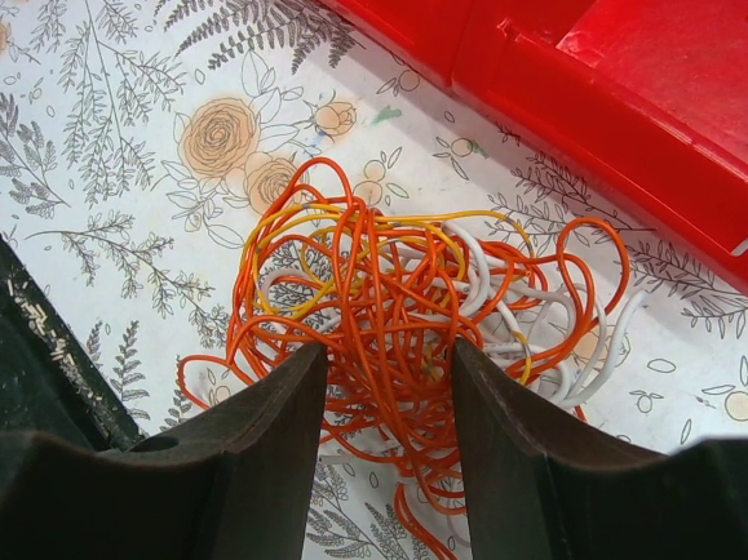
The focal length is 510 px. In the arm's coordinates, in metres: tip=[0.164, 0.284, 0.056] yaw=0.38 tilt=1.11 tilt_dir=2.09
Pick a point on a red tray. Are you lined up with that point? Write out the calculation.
Red tray: at (660, 80)
Where the gripper would land if lowered vertically: (388, 352)
Error right in the picture ≈ 0.092 m
Error up in the picture ≈ 0.100 m
Picture right, in the arm's axes = (cos(yaw), sin(yaw)) = (cos(0.38), sin(0.38)) = (0.929, 0.371)
Picture up, in the arm's axes = (-sin(yaw), cos(yaw)) = (-0.371, 0.929)
Move = error right · picture right + error up · picture up = 0.092 · (0.929, 0.371) + 0.100 · (-0.371, 0.929) = (0.048, 0.127) m
New position = tip + move = (0.164, 0.284) + (0.048, 0.127) = (0.212, 0.411) m
Distance to move = √(0.048² + 0.127²) = 0.136 m
Lined up (within 0.02 m)? 0.136 ≥ 0.02, so no
